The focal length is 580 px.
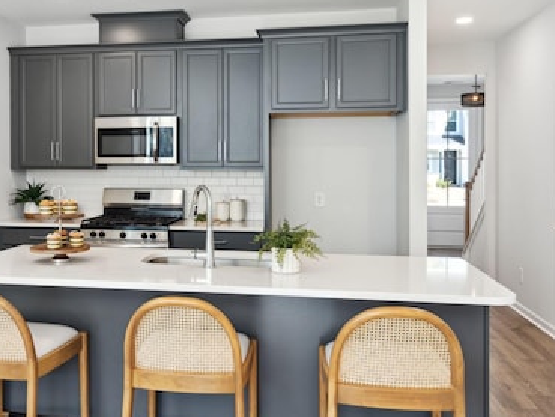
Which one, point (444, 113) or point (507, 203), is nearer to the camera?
point (507, 203)

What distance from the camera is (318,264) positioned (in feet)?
9.42

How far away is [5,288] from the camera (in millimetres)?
2725

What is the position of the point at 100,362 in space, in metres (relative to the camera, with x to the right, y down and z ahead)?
(-0.83, 0.72, 2.68)

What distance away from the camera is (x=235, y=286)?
2.32 meters

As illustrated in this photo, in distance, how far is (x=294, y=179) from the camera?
17.1ft

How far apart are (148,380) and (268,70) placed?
10.0 feet

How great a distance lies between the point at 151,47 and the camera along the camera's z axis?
4.80 metres

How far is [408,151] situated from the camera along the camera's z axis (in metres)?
4.32

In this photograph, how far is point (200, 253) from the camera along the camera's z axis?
309cm

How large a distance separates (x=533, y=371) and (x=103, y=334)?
118 inches

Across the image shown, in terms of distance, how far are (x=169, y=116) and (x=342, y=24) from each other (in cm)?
159

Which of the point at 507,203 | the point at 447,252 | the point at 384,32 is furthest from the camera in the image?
the point at 447,252

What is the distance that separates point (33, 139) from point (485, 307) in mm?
3973

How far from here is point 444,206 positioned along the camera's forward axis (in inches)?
388

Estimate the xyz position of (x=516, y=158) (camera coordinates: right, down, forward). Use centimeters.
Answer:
(223, -48, 587)

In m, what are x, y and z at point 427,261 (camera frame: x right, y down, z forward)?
(0.74, 0.26, 3.06)

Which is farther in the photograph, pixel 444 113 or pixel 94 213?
pixel 444 113

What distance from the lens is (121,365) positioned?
267 centimetres

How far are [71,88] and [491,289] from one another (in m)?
3.86

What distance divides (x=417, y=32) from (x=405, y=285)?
2.48 m

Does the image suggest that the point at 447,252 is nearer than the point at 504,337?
No

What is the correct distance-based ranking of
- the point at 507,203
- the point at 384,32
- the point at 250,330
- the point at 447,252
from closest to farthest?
1. the point at 250,330
2. the point at 384,32
3. the point at 507,203
4. the point at 447,252
